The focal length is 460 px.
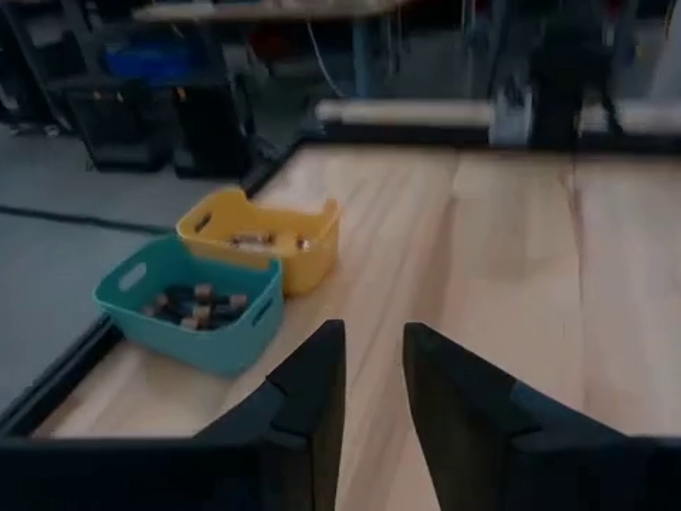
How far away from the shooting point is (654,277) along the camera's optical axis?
1.342 feet

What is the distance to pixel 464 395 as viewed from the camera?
0.07 meters

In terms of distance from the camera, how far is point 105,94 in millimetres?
2492

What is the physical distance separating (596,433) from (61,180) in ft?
10.75

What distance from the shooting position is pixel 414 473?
292 mm

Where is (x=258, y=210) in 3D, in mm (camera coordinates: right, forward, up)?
(-90, 505, 49)

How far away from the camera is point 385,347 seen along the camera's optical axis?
14.97 inches

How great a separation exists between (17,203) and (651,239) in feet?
10.12

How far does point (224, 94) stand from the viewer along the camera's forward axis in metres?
2.28

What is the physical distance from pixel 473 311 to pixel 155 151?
264.5 centimetres

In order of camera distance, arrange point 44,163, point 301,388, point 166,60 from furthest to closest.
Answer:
point 44,163 → point 166,60 → point 301,388

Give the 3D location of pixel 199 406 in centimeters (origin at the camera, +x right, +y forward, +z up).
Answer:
(-11.0, 35.2, -11.7)

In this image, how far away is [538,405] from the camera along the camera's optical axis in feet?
0.22

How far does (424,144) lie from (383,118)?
0.10 metres

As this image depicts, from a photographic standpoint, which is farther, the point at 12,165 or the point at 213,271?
the point at 12,165

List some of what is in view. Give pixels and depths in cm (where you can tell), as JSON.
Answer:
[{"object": "yellow bin", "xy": [263, 243]}, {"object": "teal bin", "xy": [189, 304], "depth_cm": 42.5}]

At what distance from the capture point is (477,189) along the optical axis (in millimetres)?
566

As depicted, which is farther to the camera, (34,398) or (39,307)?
(39,307)
